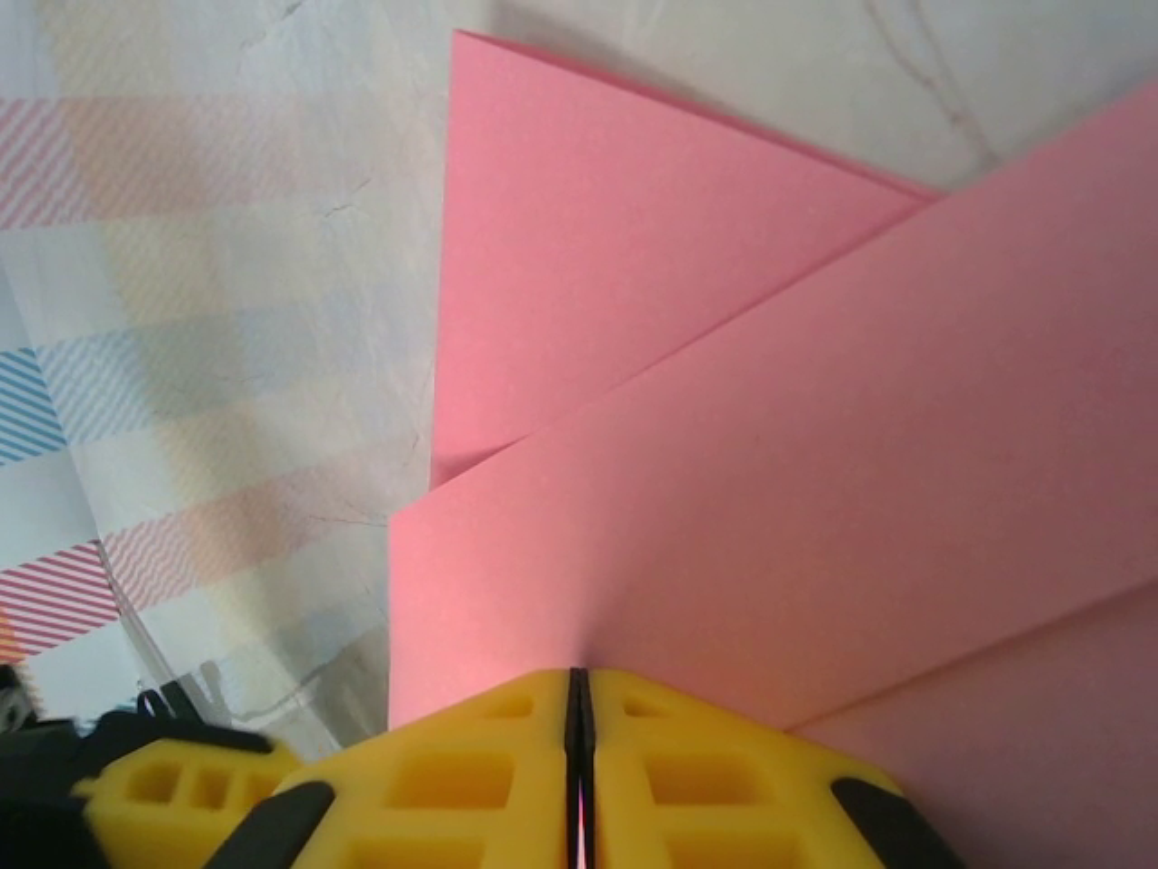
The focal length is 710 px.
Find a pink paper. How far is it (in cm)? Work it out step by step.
Position in the image: (894, 471)
Endpoints: (729, 323), (920, 672)
Size in the image = √((920 − 729)² + (672 − 323)²) = 398 px
Real size ≈ 3.3 cm
Depth = focal length × real size / size in the image = 710 × 3.3 / 398 = 5.9 cm
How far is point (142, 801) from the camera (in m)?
0.156
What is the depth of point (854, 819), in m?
0.056
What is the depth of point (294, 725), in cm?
24.2
